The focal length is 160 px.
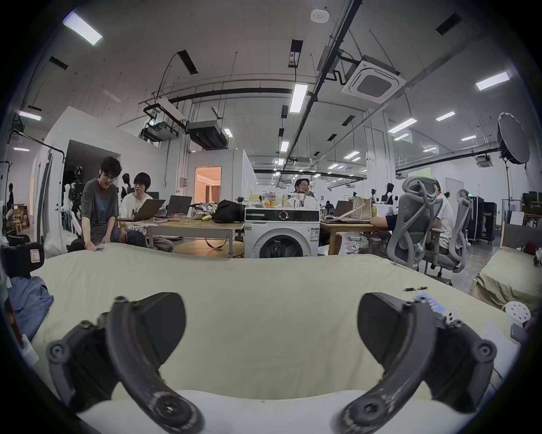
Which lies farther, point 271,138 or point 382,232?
point 271,138

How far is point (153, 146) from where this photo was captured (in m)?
4.43

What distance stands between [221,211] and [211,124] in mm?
4617

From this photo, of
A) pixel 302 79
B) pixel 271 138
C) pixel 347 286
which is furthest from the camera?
pixel 271 138

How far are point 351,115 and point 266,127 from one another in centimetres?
397.8

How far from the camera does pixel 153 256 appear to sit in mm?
747

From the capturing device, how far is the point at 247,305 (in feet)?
1.40

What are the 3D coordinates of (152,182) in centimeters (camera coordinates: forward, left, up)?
(466.5, 422.5, 122.6)

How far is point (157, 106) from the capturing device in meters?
3.03

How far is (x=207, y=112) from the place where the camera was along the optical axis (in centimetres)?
556.4

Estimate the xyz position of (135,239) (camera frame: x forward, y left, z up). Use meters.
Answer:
(1.143, 1.259, -0.204)

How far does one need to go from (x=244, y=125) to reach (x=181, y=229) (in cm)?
702.1

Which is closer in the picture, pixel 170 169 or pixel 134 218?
pixel 134 218

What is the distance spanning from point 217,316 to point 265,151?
7987 mm

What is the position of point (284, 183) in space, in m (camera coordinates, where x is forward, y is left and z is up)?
(7.666, -0.642, 1.650)

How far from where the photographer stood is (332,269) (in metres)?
0.72

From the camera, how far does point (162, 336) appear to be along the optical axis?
0.189 feet

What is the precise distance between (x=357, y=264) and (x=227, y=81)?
4.90 metres

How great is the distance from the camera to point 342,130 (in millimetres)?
6824

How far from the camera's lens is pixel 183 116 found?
12.022 ft

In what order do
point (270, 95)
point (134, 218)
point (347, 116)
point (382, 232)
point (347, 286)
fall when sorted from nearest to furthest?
point (347, 286), point (134, 218), point (382, 232), point (270, 95), point (347, 116)

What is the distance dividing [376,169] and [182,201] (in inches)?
254.85

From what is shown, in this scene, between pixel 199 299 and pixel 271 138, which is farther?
pixel 271 138
